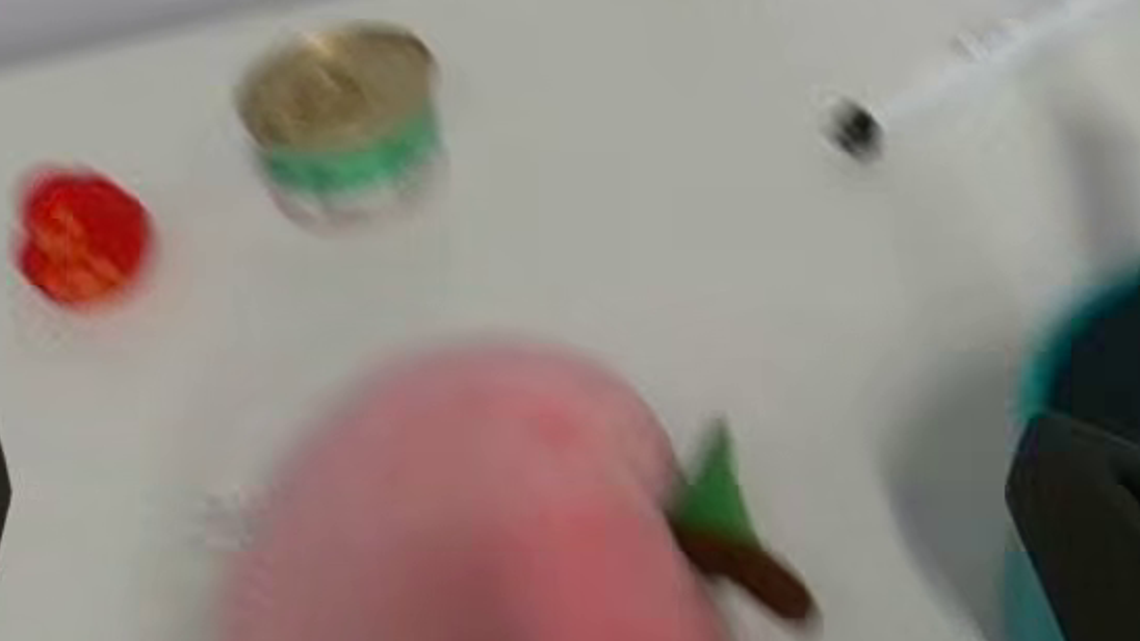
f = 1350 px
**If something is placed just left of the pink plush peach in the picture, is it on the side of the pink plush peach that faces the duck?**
yes

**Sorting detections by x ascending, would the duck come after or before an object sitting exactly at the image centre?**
before

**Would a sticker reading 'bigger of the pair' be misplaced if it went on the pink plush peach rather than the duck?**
no

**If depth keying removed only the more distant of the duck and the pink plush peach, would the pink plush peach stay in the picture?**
yes

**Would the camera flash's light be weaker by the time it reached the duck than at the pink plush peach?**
yes

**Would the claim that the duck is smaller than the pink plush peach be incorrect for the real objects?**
no

